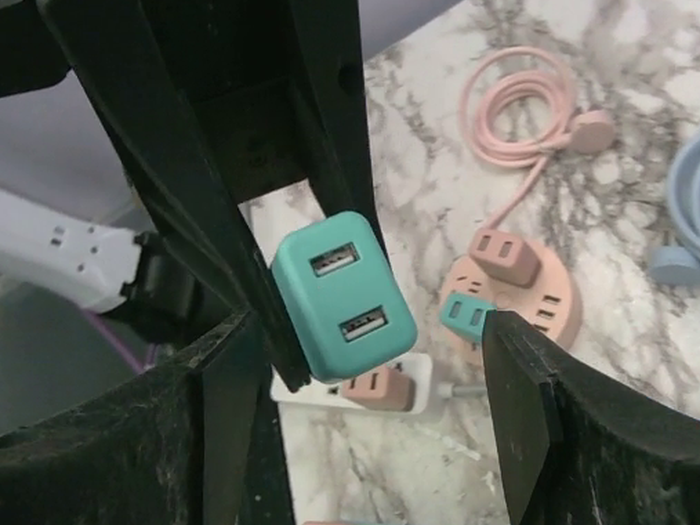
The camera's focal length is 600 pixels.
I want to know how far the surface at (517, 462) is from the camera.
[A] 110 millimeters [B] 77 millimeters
[A]
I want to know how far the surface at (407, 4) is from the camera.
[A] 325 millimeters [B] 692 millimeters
[B]
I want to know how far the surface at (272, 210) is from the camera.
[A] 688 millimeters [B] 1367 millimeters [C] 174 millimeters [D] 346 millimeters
[A]
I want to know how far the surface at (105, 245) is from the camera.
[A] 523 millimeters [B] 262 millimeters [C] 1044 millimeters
[A]
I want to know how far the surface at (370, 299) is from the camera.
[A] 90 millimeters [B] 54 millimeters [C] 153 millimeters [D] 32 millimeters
[C]
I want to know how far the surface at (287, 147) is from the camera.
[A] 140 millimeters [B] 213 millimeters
[B]
